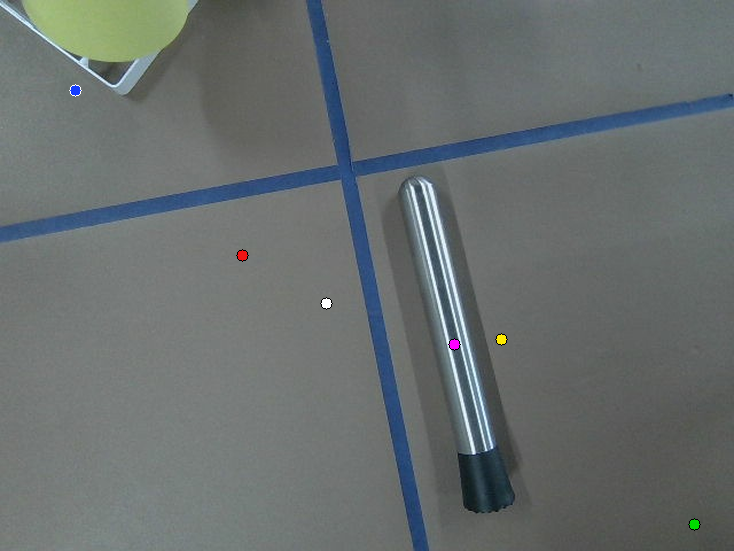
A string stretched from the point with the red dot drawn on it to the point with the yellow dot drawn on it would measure 6.9 in.
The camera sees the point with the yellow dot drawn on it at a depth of 13.7 in.
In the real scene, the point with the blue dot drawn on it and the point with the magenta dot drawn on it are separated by 11.3 in, point to point.
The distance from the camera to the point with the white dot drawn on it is 13.5 in.
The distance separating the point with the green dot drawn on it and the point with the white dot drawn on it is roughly 11.3 in.
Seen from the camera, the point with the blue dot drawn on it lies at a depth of 13.2 in.
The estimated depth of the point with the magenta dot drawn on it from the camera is 13.0 in.
